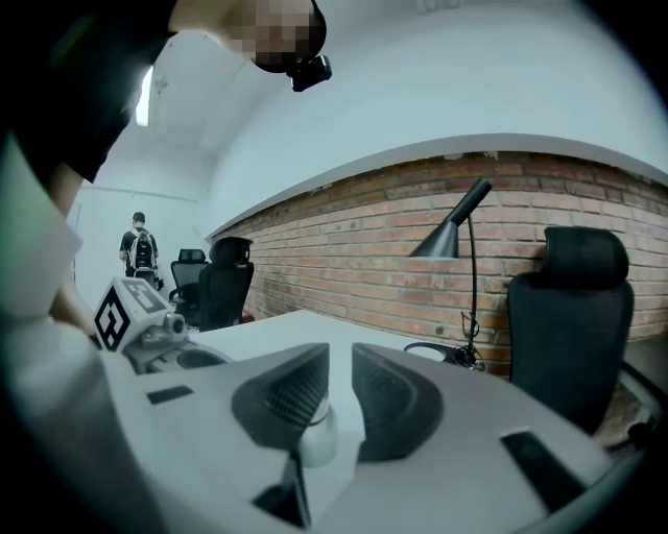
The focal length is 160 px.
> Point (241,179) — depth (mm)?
1256 millimetres
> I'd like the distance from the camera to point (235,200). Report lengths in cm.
132.2 centimetres
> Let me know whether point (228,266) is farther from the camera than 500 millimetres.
yes
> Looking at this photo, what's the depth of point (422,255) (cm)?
38.4 centimetres
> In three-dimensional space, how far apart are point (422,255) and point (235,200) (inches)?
65.2 inches
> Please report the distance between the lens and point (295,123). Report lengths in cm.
78.2 centimetres
